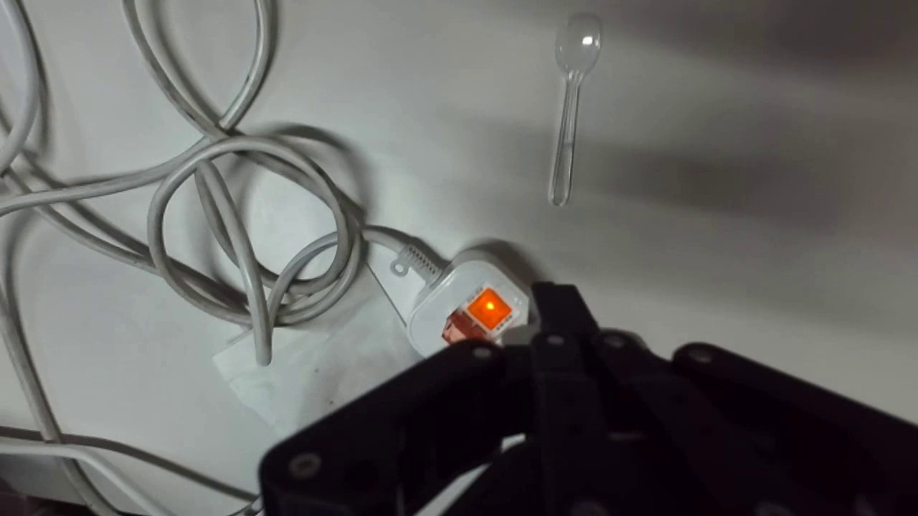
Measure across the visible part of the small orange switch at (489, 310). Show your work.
Actual span ≈ 2.2 cm
Edges: (477, 297), (501, 322)
Span in the image = √((501 − 477)² + (322 − 297)²) = 35 px
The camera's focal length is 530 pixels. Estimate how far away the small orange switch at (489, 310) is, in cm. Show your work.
Distance = focal length × actual span / span in the image = 530 × 2.2 / 35 = 33.3 cm
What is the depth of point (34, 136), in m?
0.35
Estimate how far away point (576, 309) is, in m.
0.15
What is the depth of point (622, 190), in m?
0.35
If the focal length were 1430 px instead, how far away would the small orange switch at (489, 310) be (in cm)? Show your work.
Distance = focal length × actual span / span in the image = 1430 × 2.2 / 35 = 89.9 cm
